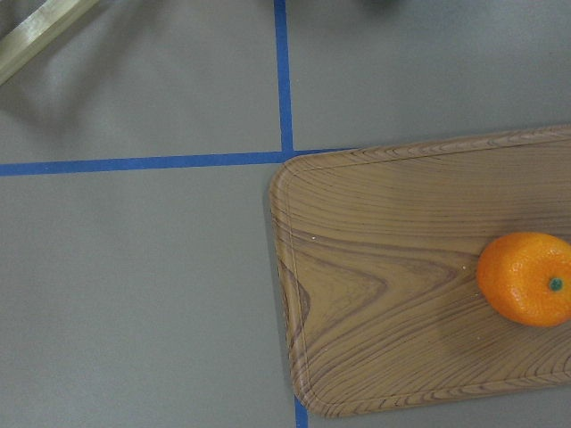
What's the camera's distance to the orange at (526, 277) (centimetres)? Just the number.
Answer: 30.2
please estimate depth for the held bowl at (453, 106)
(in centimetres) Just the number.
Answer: Not found
